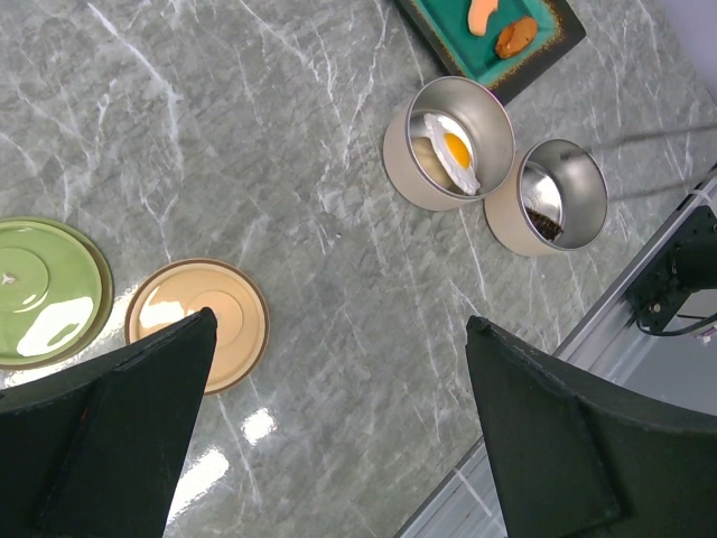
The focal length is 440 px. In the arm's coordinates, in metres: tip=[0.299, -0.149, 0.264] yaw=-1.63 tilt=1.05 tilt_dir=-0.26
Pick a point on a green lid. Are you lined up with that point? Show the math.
Green lid: at (50, 283)
Where the gripper would land if lowered straight down: (257, 327)
Offset right in the image ≈ -0.155 m
Offset up in the image ≈ 0.030 m
Image right, in the arm's axes = (cos(yaw), sin(yaw)) = (cos(-1.63), sin(-1.63)) = (-0.059, -0.998)
Image up, in the arm's axes = (-sin(yaw), cos(yaw)) = (0.998, -0.059)
Move = offset right × image right + offset up × image up = -0.155 × (-0.059, -0.998) + 0.030 × (0.998, -0.059) = (0.039, 0.153) m
Target = tip + move = (0.299, -0.149) + (0.039, 0.153) = (0.338, 0.004) m
Distance to move = √(0.039² + 0.153²) = 0.158 m
Lined up (within 0.02 m)? 0.158 ≥ 0.02, so no
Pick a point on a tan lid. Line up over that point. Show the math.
Tan lid: at (185, 286)
Where the gripper would land if lowered straight down: (257, 327)
Offset right in the image ≈ -0.060 m
Offset up in the image ≈ 0.033 m
Image right, in the arm's axes = (cos(yaw), sin(yaw)) = (cos(-1.63), sin(-1.63)) = (-0.059, -0.998)
Image up, in the arm's axes = (-sin(yaw), cos(yaw)) = (0.998, -0.059)
Move = offset right × image right + offset up × image up = -0.060 × (-0.059, -0.998) + 0.033 × (0.998, -0.059) = (0.036, 0.058) m
Target = tip + move = (0.299, -0.149) + (0.036, 0.058) = (0.335, -0.091) m
Distance to move = √(0.036² + 0.058²) = 0.068 m
Lined up to begin with (within 0.02 m)? 0.068 ≥ 0.02, so no
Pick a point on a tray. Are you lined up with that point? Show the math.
Tray: at (466, 55)
Where the gripper would land if lowered straight down: (257, 327)
Offset right in the image ≈ 0.209 m
Offset up in the image ≈ 0.296 m
Image right, in the arm's axes = (cos(yaw), sin(yaw)) = (cos(-1.63), sin(-1.63)) = (-0.059, -0.998)
Image up, in the arm's axes = (-sin(yaw), cos(yaw)) = (0.998, -0.059)
Move = offset right × image right + offset up × image up = 0.209 × (-0.059, -0.998) + 0.296 × (0.998, -0.059) = (0.283, -0.226) m
Target = tip + move = (0.299, -0.149) + (0.283, -0.226) = (0.582, -0.375) m
Distance to move = √(0.283² + (-0.226)²) = 0.362 m
Lined up (within 0.02 m)? 0.362 ≥ 0.02, so no
